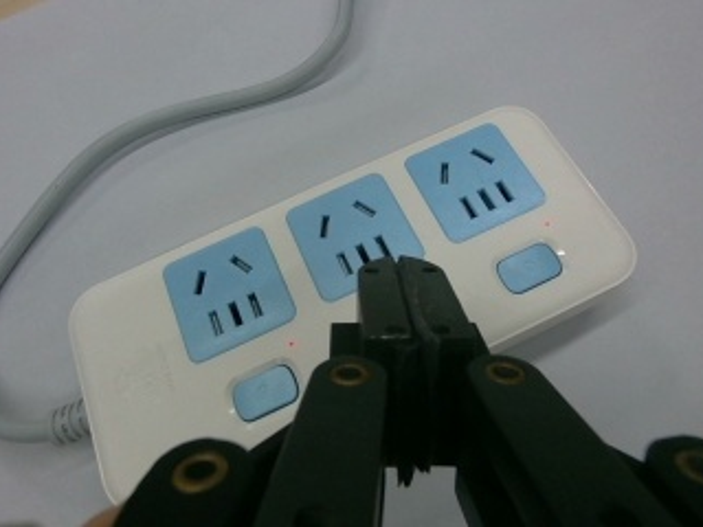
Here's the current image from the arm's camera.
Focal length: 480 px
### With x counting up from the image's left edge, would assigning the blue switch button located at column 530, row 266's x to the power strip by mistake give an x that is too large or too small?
Too large

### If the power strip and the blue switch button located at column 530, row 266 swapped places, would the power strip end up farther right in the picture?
Yes

